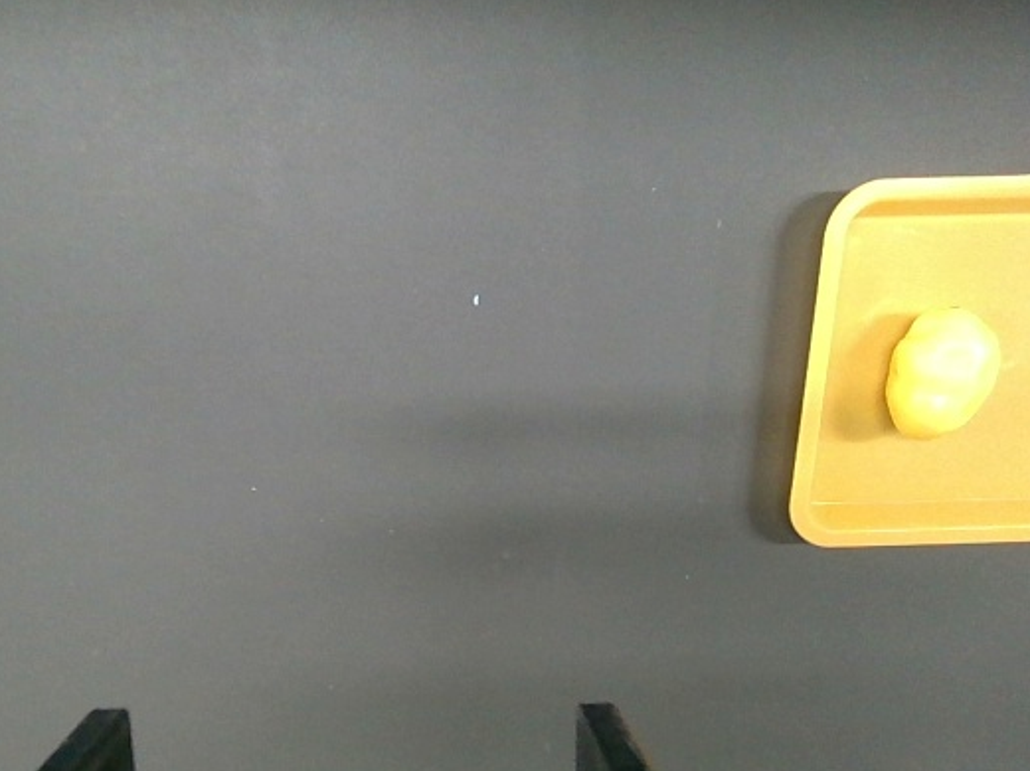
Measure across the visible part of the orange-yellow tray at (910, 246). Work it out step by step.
Physical size ≈ 26.6 cm
Edges: (911, 180), (911, 542)
Apparent size = 542 - 180 = 362 px
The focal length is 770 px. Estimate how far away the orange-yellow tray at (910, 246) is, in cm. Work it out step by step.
Depth = focal length · physical size / apparent size = 770 · 26.6 / 362 = 56.6 cm
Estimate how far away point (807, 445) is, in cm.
56.6
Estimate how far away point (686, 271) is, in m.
0.548
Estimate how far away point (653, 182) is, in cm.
53.0
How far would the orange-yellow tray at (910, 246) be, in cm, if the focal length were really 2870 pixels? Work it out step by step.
Depth = focal length · physical size / apparent size = 2870 · 26.6 / 362 = 210.9 cm
